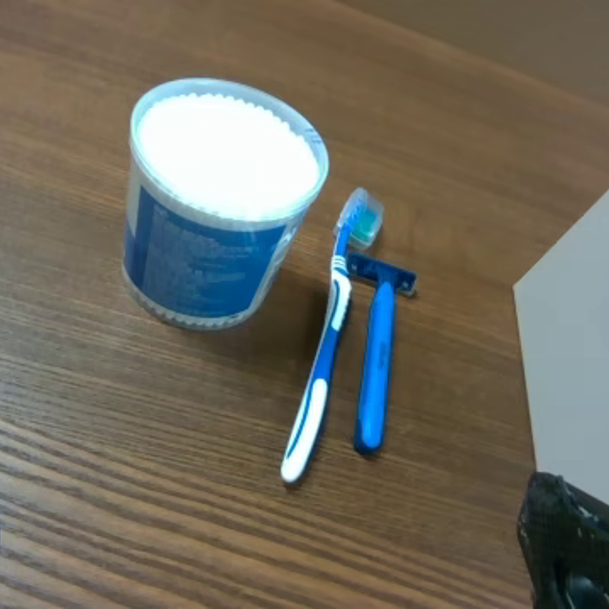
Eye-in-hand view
Prompt: Which side of the fingers is the blue razor at pixel [396, 279] on, and how far over?
Options: right: 7.6 cm | left: 7.6 cm
Response: right: 7.6 cm

Prompt: L/R offset to the blue-and-white toothbrush at pixel [362, 212] from the tips?
Options: left: 6.2 cm | right: 6.2 cm
Response: right: 6.2 cm

Prompt: Would moving the gripper 51 cm in its pointing direction leave it still before the blue razor at pixel [396, 279]?
Options: No | Yes
Response: No

Prompt: Need depth of the blue-and-white toothbrush at pixel [362, 212] from the camera.
Options: 7.5 cm | 33.3 cm | 15.8 cm
Response: 33.3 cm

